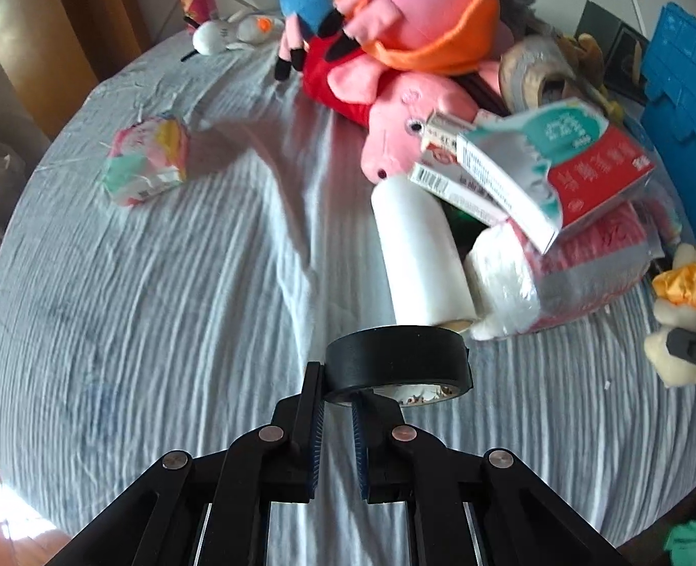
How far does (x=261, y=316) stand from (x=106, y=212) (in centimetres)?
21.9

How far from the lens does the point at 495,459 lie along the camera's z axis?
0.064 meters

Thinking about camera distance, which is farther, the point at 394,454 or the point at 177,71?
the point at 177,71

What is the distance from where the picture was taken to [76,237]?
0.241 meters

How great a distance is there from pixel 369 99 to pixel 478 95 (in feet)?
0.280

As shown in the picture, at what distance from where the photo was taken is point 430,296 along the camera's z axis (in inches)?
6.27

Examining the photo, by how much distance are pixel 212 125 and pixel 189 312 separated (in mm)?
219

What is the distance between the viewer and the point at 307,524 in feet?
0.506

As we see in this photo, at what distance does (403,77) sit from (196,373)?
265 mm

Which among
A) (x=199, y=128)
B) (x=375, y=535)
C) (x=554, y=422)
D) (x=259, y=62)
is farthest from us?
(x=259, y=62)

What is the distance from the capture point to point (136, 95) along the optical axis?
1.146 feet

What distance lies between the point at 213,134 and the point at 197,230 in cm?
12.7

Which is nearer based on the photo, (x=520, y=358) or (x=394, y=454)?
(x=394, y=454)

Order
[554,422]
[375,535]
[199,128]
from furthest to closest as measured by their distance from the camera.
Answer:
[199,128]
[554,422]
[375,535]

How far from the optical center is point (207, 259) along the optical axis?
0.749ft

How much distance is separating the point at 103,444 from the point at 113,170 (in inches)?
9.41

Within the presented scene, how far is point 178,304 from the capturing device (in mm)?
213

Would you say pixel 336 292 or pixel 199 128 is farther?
pixel 199 128

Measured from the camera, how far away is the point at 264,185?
25.5 centimetres

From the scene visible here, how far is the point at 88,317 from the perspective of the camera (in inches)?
8.12

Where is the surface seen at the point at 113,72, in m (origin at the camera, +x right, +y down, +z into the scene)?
(-0.569, -0.523, 0.476)

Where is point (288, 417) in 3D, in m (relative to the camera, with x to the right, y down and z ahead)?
(-0.018, 0.040, 0.087)

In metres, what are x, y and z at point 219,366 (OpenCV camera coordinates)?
(-0.087, 0.057, 0.195)
